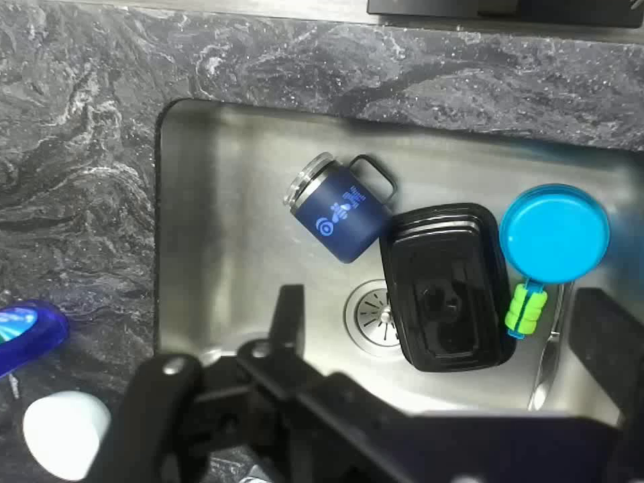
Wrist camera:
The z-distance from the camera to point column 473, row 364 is 24.6 inches.
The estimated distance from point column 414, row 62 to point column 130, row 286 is 17.2 inches.
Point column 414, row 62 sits 17.9 inches from the camera.
